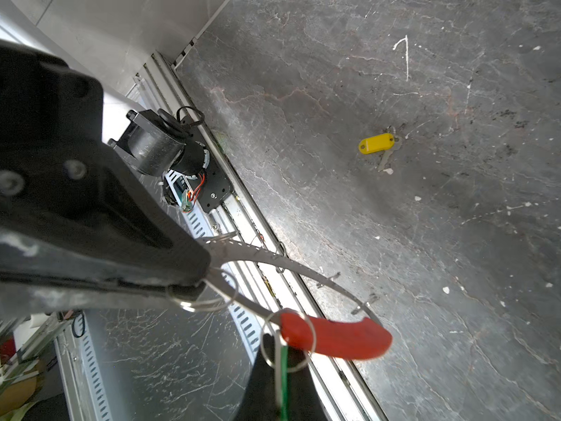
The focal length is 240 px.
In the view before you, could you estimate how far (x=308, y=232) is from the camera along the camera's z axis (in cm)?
36.8

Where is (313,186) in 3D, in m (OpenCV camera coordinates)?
(0.053, -0.036, 0.376)

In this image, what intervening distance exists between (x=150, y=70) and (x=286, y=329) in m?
0.684

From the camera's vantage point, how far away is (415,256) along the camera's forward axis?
309 millimetres

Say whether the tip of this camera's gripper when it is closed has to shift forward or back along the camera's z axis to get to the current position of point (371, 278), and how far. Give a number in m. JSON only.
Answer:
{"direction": "forward", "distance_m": 0.231}

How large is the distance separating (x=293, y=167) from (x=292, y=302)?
0.201 m

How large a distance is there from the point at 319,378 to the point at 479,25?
50.5cm

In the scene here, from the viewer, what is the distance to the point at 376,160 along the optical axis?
1.131ft

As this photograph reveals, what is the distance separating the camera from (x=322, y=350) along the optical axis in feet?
0.302

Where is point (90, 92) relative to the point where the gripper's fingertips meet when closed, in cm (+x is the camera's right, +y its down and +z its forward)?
(-8.3, -9.9, 0.9)

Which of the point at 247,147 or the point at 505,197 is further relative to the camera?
the point at 247,147

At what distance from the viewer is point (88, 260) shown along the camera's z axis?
0.246 ft

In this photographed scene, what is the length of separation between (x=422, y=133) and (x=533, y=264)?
0.625 ft

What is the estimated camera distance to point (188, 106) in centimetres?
46.3

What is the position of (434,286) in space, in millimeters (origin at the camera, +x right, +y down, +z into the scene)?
(196, 90, 296)

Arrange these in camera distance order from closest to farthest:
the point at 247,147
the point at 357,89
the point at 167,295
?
the point at 167,295 < the point at 357,89 < the point at 247,147

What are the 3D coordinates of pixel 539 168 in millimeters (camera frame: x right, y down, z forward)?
(304, -46, 273)

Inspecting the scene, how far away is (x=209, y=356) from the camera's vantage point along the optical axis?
0.401m

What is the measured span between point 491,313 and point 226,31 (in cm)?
63.0

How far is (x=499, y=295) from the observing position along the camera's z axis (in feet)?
0.890

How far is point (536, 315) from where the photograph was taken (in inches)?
10.12

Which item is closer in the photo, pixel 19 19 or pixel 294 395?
pixel 294 395

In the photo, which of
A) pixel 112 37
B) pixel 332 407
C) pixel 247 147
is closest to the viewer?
pixel 332 407

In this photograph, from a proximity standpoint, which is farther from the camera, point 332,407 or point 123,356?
point 123,356

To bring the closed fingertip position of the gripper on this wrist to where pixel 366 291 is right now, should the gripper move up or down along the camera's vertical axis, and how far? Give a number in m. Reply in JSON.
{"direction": "down", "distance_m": 0.054}

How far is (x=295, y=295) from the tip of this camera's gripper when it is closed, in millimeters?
281

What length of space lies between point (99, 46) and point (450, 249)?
0.752 m
